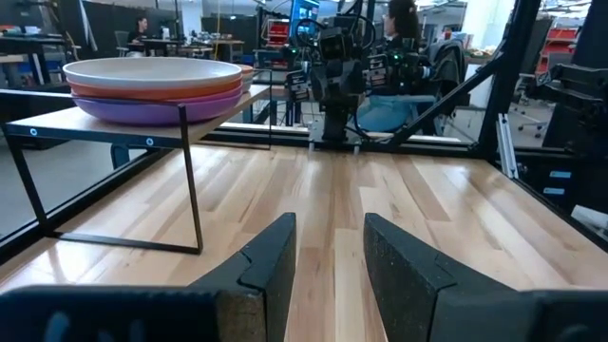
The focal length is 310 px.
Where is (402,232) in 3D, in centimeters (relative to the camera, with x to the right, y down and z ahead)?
(2.7, 1.7, 8.7)

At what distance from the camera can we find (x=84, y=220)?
0.42m

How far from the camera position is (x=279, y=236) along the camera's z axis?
84 mm

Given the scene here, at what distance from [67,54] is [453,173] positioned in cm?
409.4

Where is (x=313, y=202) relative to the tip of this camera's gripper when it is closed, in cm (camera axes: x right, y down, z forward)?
(0.3, 2.8, 38.9)

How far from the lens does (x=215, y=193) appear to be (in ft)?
1.69

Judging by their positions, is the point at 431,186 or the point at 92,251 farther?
the point at 431,186

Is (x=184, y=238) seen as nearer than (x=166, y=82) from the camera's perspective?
No

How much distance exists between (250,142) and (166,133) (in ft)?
1.54

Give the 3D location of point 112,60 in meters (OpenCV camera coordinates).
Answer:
(-0.260, -0.152, 0.409)

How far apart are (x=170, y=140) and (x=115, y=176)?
0.972ft

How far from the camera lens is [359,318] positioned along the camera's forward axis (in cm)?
29.1

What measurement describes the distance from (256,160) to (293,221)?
582 millimetres

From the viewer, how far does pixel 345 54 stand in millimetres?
549

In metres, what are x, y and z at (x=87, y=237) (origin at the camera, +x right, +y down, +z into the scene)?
(-0.275, 0.081, 0.384)

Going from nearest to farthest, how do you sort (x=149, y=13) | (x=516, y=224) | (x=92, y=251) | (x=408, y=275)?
(x=408, y=275)
(x=92, y=251)
(x=516, y=224)
(x=149, y=13)

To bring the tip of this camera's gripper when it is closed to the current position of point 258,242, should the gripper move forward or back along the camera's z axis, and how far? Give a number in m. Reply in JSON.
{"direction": "back", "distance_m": 0.030}

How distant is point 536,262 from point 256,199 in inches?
15.48

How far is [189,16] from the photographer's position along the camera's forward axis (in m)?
3.83

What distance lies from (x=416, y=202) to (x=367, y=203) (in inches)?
3.38

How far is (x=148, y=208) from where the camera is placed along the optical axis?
460 mm

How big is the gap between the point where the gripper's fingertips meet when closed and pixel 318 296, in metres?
0.23

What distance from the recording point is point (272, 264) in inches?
2.65

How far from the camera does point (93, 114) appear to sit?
1.015 ft

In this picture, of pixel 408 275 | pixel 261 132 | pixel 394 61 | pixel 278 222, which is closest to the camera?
pixel 408 275

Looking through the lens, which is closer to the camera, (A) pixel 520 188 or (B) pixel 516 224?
(B) pixel 516 224

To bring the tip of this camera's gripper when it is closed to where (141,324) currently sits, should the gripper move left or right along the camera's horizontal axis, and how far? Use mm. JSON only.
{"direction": "left", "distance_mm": 29}
